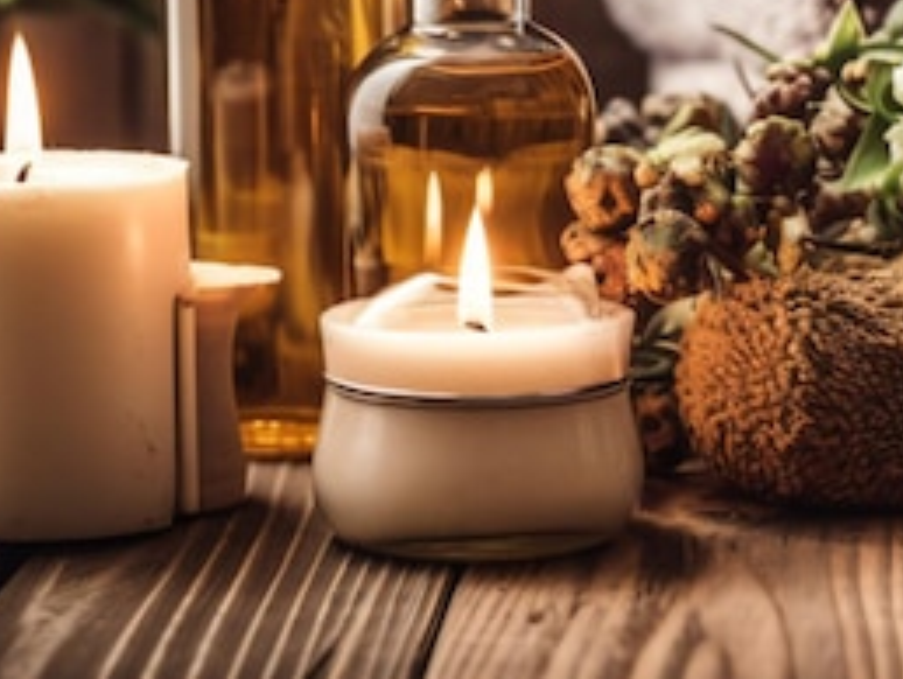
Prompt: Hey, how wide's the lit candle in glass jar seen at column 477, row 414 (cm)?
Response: Around 6.6 cm

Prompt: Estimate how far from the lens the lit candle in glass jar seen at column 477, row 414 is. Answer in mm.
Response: Around 972 mm

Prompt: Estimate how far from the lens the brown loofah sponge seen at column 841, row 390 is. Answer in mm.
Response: Around 1004 mm

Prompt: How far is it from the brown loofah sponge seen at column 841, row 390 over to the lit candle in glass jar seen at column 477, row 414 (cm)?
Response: Around 8.4 cm

